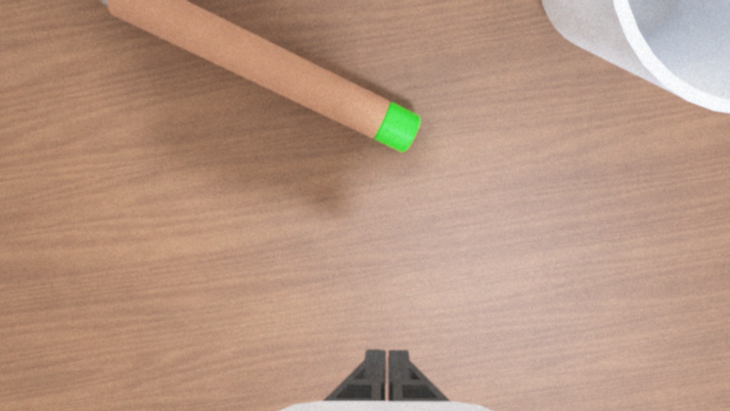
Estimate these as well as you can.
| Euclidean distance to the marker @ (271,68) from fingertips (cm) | 11.9 |
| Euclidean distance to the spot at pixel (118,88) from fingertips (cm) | 15.8 |
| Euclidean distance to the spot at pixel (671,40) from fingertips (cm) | 16.1 |
